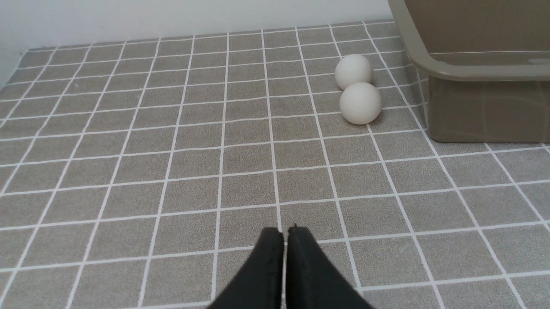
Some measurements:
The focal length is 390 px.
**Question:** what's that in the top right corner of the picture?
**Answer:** a brownish-grey bin or box

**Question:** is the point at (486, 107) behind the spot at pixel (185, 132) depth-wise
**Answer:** No

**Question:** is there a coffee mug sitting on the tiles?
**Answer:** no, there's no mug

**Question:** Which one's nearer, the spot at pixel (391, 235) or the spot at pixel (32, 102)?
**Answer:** spot at pixel (391, 235)

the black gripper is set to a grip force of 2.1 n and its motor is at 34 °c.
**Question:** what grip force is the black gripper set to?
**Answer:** the black gripper is set to 2.1 n.

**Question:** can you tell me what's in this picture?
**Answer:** two white, rounded egg-like objects sit on a grey tiled surface near a brownish-grey bin, with the tips of a black gripper at the bottom edge.

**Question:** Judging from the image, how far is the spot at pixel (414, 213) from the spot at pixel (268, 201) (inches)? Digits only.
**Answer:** 4.5

